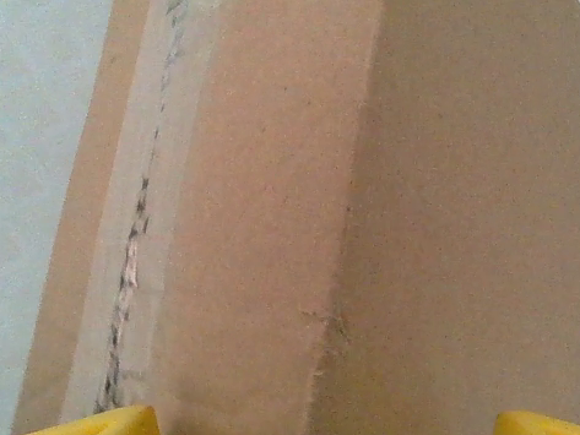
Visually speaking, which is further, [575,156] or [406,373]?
[575,156]

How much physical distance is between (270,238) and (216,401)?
0.100 feet

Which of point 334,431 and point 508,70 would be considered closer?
point 334,431

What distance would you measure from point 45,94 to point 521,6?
0.46m

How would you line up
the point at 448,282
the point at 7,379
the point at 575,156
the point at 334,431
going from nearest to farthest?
1. the point at 334,431
2. the point at 448,282
3. the point at 575,156
4. the point at 7,379

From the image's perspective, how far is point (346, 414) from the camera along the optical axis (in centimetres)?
7.6

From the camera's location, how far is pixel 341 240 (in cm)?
7.5

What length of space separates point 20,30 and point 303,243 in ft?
1.55

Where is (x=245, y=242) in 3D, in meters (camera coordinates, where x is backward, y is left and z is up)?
(-0.089, 0.008, -0.005)

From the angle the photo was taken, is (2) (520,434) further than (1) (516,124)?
No

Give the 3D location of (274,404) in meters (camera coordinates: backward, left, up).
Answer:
(-0.075, 0.003, -0.030)

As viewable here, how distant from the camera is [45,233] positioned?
1.586 feet

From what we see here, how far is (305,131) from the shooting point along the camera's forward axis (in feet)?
0.28

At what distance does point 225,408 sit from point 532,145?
0.10 meters

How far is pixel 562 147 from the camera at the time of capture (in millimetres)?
141

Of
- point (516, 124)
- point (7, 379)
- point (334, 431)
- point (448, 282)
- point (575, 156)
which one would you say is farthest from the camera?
point (7, 379)

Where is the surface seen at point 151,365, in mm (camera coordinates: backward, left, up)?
(-102, 29, -31)

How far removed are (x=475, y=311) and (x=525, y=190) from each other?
0.04 metres

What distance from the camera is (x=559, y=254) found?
5.49 inches

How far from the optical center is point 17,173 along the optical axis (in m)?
0.46

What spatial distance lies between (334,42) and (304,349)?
0.05 meters

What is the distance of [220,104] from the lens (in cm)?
10.6

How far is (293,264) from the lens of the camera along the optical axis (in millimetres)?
80
